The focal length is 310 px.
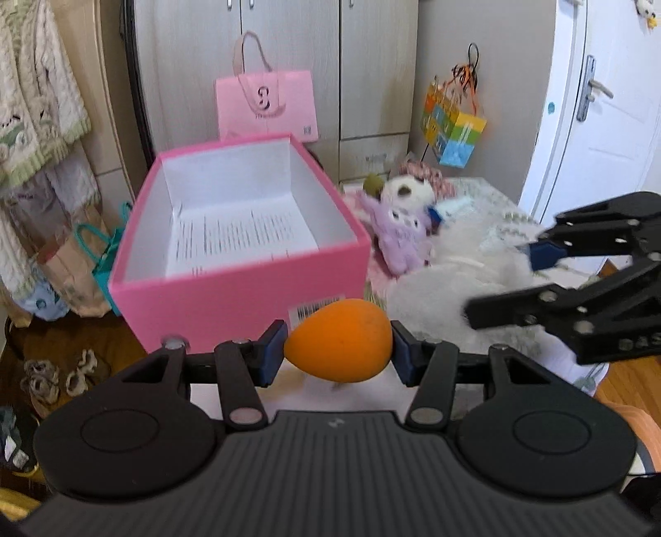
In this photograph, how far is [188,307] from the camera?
209 millimetres

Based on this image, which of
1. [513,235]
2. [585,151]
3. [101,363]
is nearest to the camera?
[513,235]

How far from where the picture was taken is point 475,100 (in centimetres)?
84.3

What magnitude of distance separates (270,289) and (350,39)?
3.570 ft

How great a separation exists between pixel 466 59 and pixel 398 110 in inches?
16.01

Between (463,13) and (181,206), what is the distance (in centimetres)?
108.5

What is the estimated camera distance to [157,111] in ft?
2.724

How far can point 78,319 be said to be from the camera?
1.028 metres

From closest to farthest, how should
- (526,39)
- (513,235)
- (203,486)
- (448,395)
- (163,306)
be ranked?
(203,486) < (448,395) < (163,306) < (513,235) < (526,39)

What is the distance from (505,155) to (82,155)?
4.822 ft

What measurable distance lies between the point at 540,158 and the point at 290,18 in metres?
0.914

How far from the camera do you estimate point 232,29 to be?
0.766m

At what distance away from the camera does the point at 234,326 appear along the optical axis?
237 mm

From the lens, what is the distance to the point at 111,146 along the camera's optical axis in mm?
901

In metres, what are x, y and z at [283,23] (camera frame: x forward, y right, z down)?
(0.814, -0.171, -0.779)

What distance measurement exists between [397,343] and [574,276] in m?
0.411

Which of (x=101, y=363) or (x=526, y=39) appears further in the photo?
(x=101, y=363)

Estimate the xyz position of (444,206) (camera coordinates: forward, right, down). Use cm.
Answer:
(39.3, 14.8, -6.4)

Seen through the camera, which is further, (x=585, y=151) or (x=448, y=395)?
(x=585, y=151)

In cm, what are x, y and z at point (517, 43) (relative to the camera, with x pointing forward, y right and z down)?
(61.3, 52.9, -61.2)

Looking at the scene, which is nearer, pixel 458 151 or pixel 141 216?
pixel 141 216

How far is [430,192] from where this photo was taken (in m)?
0.426

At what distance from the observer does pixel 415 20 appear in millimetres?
953
